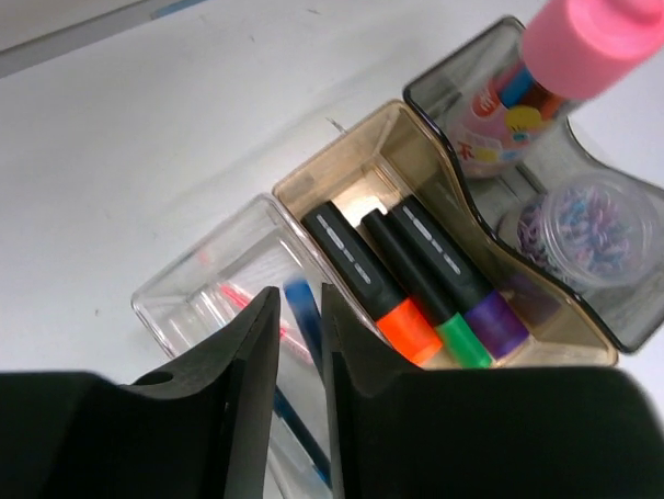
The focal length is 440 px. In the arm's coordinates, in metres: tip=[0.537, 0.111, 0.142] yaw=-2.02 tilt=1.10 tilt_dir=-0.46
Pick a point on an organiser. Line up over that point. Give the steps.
Organiser: pixel (397, 154)
Spot straight below the gripper: (302, 313)
Offset right in the picture ≈ 0.053 m
Offset up in the picture ≈ 0.086 m
Picture right, in the arm's axes = (cos(yaw), sin(yaw)) = (cos(-2.02), sin(-2.02)) = (-0.434, -0.901)
Picture up, in the arm's axes = (-sin(yaw), cos(yaw)) = (0.901, -0.434)
Move = offset right * picture right + offset up * picture up = 0.053 * (-0.434, -0.901) + 0.086 * (0.901, -0.434) = (0.054, -0.085) m
New position = tip + move = (0.537, 0.111) + (0.054, -0.085) = (0.591, 0.026) m
Distance to move = sqrt(0.054^2 + (-0.085)^2) = 0.101 m
Lined up before moving (within 0.02 m)? 0.101 >= 0.02, so no
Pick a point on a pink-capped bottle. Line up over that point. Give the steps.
Pink-capped bottle: pixel (599, 27)
Spot straight below the gripper: (302, 313)
Offset right in the picture ≈ 0.107 m
Offset up in the picture ≈ 0.091 m
Picture right, in the arm's axes = (cos(yaw), sin(yaw)) = (cos(-2.02), sin(-2.02)) = (-0.434, -0.901)
Picture up, in the arm's axes = (-sin(yaw), cos(yaw)) = (0.901, -0.434)
Move = offset right * picture right + offset up * picture up = 0.107 * (-0.434, -0.901) + 0.091 * (0.901, -0.434) = (0.036, -0.136) m
New position = tip + move = (0.537, 0.111) + (0.036, -0.136) = (0.573, -0.025) m
Distance to move = sqrt(0.036^2 + (-0.136)^2) = 0.141 m
Lined up before moving (within 0.02 m)? 0.141 >= 0.02, so no
